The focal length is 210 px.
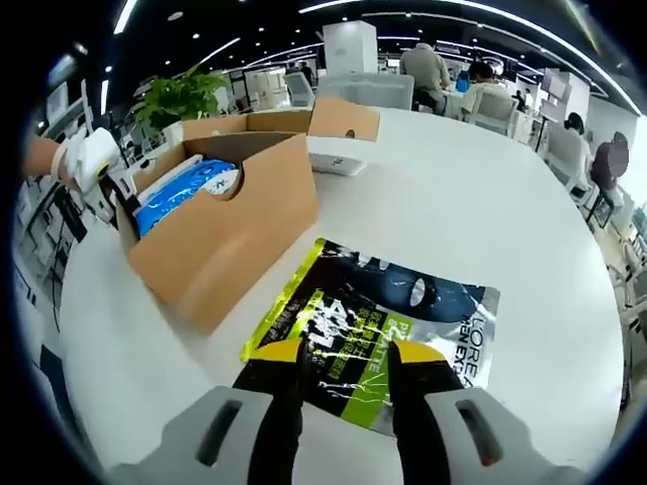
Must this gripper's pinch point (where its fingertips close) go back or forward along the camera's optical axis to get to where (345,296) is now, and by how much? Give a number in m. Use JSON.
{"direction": "forward", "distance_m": 0.024}

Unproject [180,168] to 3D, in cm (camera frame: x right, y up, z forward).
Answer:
(-22.6, 11.4, 23.6)

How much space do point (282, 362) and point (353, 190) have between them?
0.210 m

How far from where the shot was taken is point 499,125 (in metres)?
1.345

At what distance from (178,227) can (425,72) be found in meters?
2.351

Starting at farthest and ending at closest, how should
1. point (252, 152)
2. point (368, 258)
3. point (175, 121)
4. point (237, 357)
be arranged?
point (175, 121) → point (252, 152) → point (368, 258) → point (237, 357)

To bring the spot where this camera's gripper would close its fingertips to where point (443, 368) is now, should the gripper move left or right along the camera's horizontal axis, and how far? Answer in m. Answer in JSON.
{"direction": "right", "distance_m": 0.035}

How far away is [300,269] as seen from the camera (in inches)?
6.80

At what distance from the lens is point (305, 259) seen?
18.0cm

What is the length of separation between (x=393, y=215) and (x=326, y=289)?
107 mm

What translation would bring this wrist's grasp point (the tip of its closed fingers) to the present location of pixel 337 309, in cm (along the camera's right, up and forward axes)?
(-1.0, 1.1, 1.7)

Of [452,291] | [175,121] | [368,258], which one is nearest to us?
[452,291]

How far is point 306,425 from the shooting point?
88 millimetres

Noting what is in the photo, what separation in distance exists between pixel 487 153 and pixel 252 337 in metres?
0.520

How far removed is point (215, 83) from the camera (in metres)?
0.490

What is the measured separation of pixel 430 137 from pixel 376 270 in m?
0.385

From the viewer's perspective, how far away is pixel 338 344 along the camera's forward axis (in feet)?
0.417

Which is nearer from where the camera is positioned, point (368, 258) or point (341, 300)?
point (341, 300)

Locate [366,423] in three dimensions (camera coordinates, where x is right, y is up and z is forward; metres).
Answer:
(0.017, -0.100, 0.089)

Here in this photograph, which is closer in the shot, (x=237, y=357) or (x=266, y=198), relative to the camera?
(x=237, y=357)

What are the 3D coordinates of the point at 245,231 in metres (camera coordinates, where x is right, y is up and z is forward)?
(-0.065, 0.010, 0.143)

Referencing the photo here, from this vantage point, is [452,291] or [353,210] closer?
[452,291]

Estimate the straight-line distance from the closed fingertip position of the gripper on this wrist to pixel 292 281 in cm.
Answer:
6.5

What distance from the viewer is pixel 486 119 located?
4.550ft

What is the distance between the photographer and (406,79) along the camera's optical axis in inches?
24.14

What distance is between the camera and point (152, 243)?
0.083 meters

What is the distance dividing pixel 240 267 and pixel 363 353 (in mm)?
106
